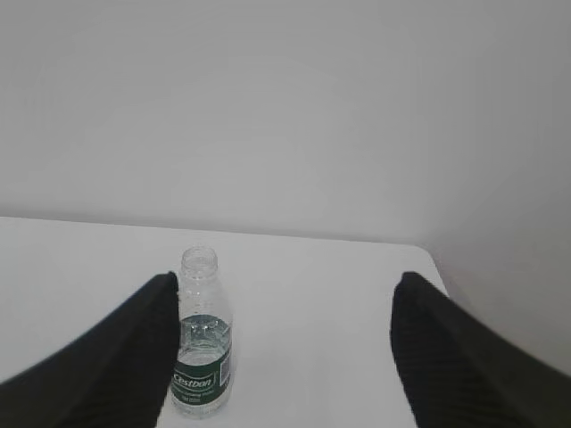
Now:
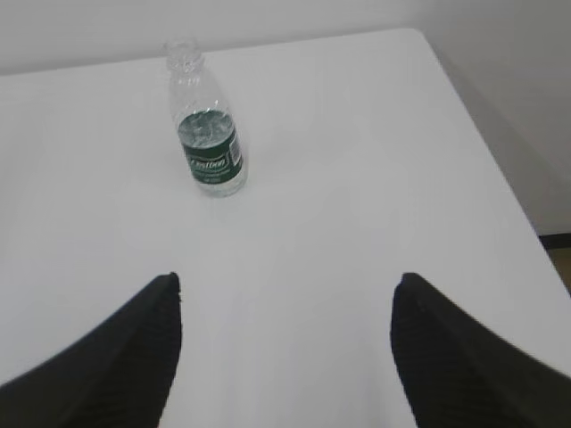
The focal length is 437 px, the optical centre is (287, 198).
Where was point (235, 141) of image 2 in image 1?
[227, 359]
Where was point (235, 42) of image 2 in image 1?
[246, 227]
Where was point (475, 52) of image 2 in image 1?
[481, 280]
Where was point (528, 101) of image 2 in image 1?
[530, 336]
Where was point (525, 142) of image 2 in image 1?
hidden
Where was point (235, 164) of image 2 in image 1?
[221, 384]
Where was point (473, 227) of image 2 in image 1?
out of view
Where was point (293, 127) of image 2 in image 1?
[292, 338]
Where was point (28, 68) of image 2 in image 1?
[34, 213]
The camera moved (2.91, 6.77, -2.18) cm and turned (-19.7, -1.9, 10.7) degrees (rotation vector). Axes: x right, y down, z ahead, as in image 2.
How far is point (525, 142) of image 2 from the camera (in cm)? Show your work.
Match in image 1: hidden, so can't triangulate
Estimated depth ≈ 94.9 cm
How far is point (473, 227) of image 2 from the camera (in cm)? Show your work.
Match in image 1: out of view, so can't triangulate
Estimated depth ≈ 43.4 cm
